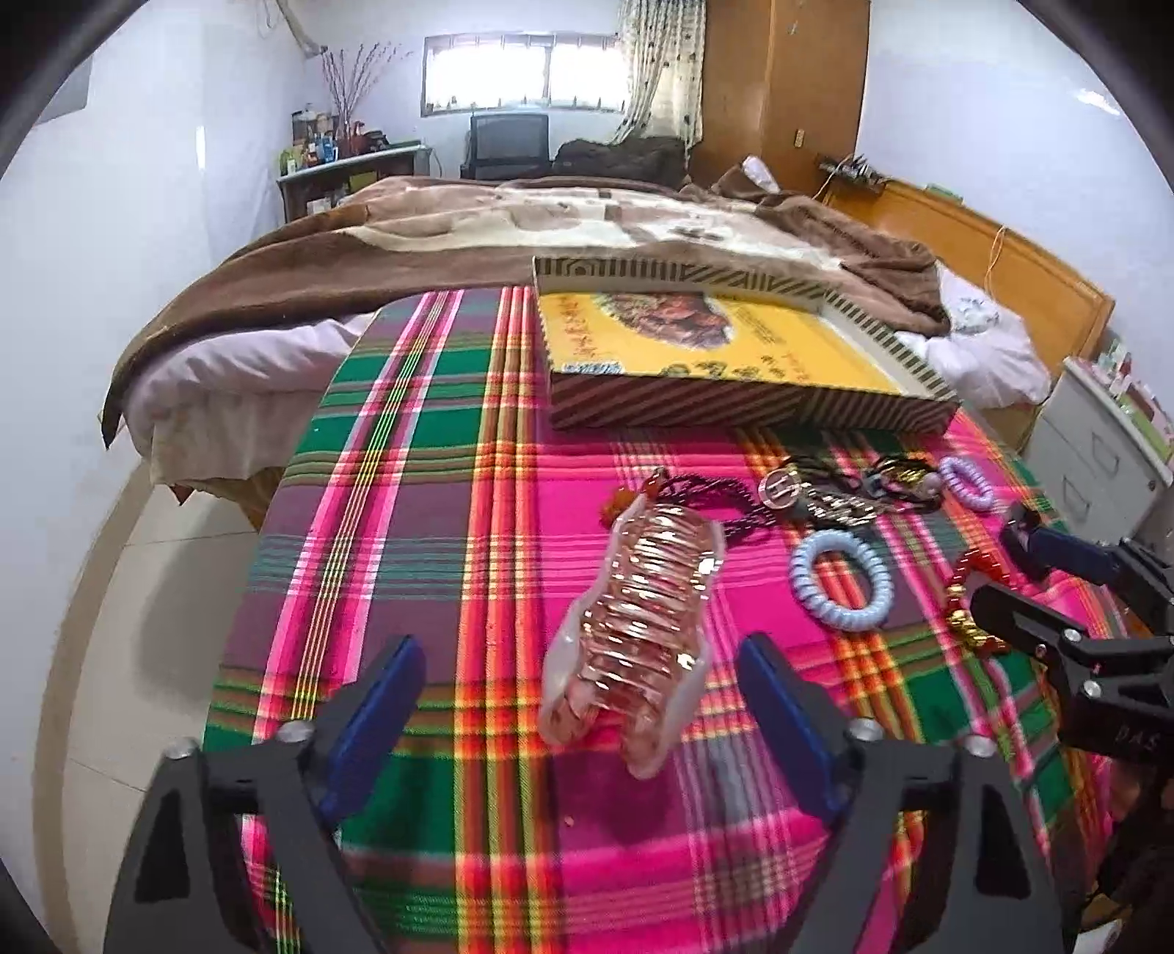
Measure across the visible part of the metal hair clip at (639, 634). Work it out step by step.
Real size ≈ 3.8 cm
Endpoints: (571, 604), (707, 665)
Apparent size = sqrt((707 - 571)^2 + (665 - 604)^2) = 149 px
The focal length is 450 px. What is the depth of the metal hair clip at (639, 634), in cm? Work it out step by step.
Distance = focal length * real size / apparent size = 450 * 3.8 / 149 = 11.5 cm
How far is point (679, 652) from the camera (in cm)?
10.6
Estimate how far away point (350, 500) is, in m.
0.195
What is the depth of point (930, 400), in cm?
24.9
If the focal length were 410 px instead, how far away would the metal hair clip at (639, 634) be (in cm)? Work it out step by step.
Distance = focal length * real size / apparent size = 410 * 3.8 / 149 = 10.5 cm
